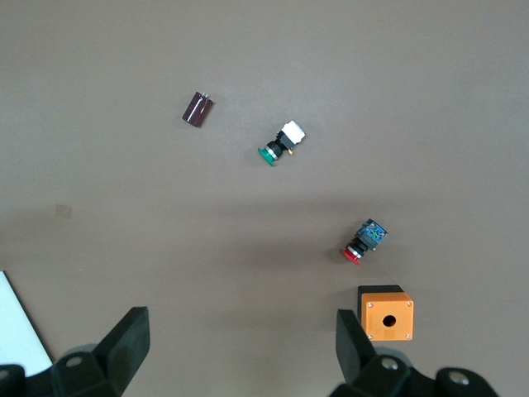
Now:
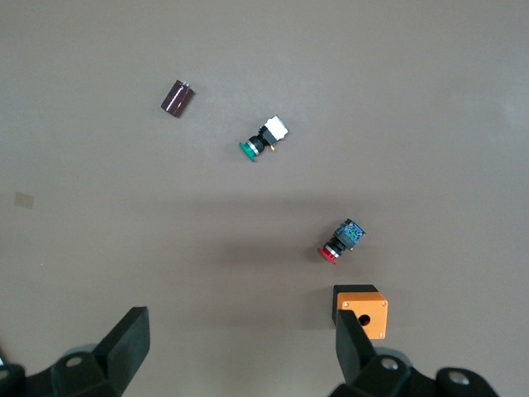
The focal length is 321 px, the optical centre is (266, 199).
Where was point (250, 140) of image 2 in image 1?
[268, 145]
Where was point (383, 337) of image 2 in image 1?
[410, 338]
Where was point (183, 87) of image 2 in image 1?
[203, 98]
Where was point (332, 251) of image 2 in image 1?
[354, 252]
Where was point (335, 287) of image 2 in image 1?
[360, 288]
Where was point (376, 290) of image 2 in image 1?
[401, 291]
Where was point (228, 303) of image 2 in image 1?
[253, 304]
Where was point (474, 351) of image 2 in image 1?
[511, 354]
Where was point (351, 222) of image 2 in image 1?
[373, 222]
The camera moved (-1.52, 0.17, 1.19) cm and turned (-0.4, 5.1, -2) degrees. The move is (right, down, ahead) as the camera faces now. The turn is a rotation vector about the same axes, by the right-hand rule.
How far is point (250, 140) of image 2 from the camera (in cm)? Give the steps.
Same point in image 1: (268, 145)
Lens distortion: small
With the camera's turn undone = (268, 145) rotated by (0.4, -5.1, 2) degrees = (241, 142)
Shift in x = 241 - 250 = -9 px, too small to triangulate
Depth by eye ≈ 52.0 cm
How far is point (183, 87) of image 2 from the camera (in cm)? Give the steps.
Same point in image 1: (203, 98)
Lens distortion: small
With the camera's turn undone = (203, 98) rotated by (0.4, -5.1, 2) degrees = (176, 91)
Shift in x = 176 - 183 = -7 px, too small to triangulate
Depth by eye ≈ 49.9 cm
